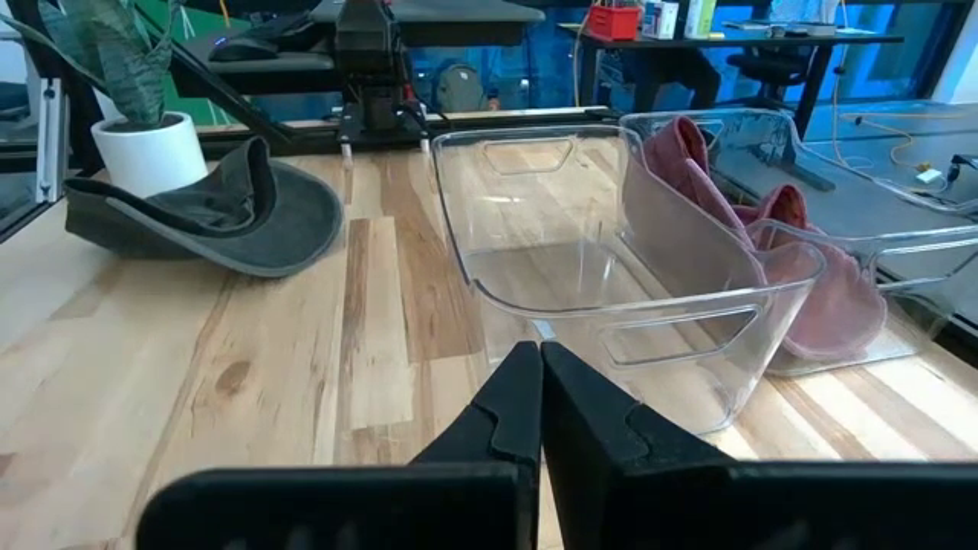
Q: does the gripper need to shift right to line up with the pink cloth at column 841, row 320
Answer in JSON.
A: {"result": true}
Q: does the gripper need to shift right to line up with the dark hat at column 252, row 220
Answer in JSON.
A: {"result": false}
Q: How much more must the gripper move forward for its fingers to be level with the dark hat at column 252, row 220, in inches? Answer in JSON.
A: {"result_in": 14.1}
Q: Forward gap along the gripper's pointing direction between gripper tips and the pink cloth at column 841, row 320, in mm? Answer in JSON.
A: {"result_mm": 210}
